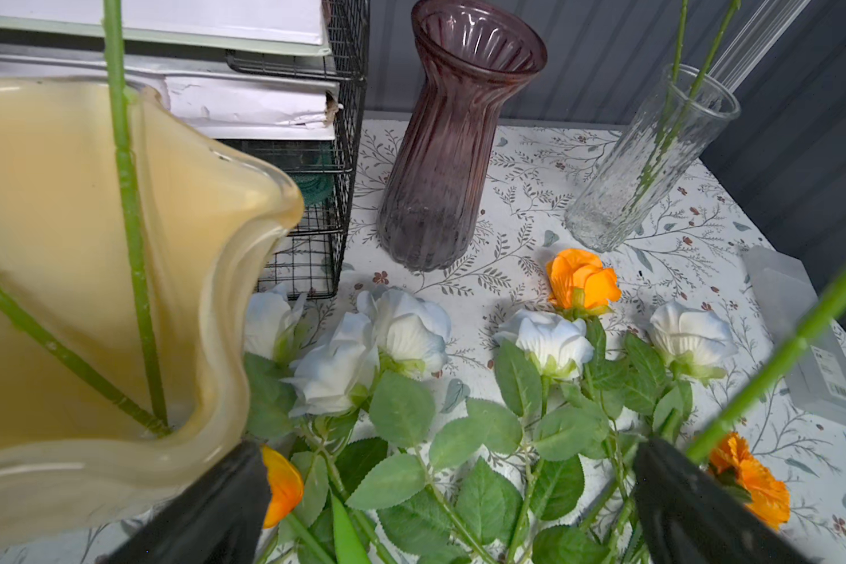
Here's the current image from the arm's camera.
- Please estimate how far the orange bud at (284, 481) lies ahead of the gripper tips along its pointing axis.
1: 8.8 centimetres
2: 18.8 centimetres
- 1: 8.8 centimetres
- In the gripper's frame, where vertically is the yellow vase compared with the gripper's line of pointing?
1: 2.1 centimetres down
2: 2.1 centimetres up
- 2: 2.1 centimetres up
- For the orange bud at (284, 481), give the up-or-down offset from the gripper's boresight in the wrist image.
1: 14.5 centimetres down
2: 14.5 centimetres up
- 1: 14.5 centimetres down
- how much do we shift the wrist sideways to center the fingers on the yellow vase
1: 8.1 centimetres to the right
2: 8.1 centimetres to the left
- 2: 8.1 centimetres to the left
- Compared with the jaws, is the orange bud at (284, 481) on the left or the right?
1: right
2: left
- 2: left
